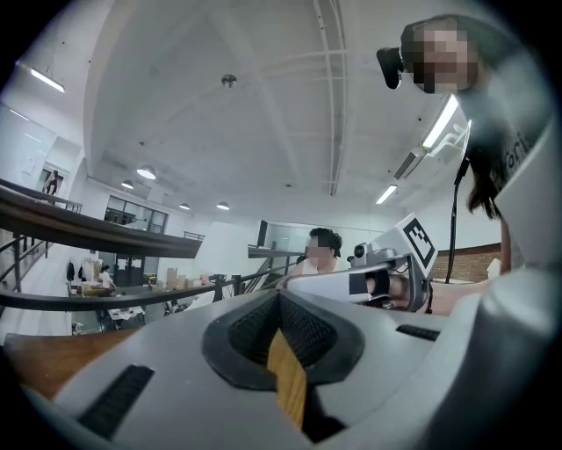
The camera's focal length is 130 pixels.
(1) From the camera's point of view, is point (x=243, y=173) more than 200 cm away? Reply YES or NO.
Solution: YES
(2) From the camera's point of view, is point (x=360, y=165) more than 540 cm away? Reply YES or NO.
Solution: NO
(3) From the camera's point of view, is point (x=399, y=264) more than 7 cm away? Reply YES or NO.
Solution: YES
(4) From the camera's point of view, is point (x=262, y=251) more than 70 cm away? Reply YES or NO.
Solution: YES
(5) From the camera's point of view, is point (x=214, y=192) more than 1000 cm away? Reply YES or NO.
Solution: NO
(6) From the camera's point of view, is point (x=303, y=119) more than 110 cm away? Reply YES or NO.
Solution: YES
